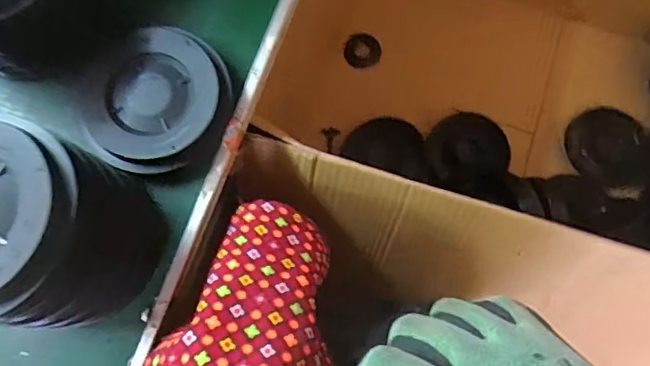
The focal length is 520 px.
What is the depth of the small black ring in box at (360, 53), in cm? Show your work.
Endpoints: (343, 51), (382, 50)
Actual span ≈ 6.4 cm
Span in pixels = √((382 - 343)² + (51 - 50)²) = 39 px
Distance from the camera = focal length × actual span / span in pixels = 520 × 6.4 / 39 = 85.3 cm
